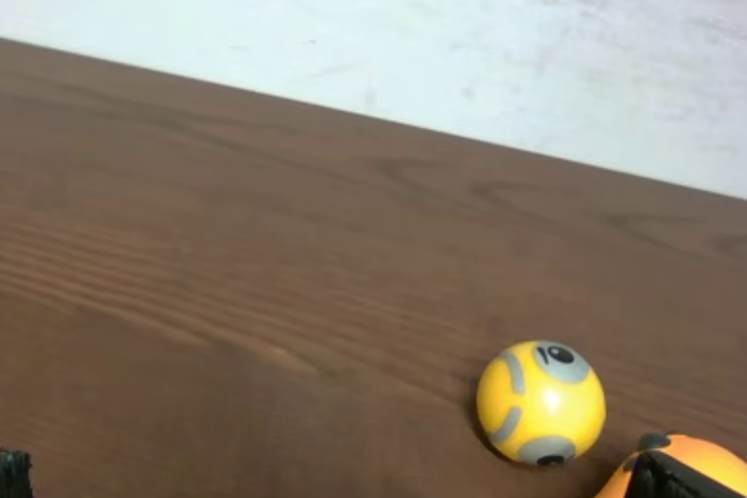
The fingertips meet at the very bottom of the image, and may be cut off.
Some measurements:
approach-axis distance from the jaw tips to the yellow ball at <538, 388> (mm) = 152
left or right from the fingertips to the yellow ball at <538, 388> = right
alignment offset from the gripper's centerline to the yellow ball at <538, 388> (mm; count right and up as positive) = 97, -96
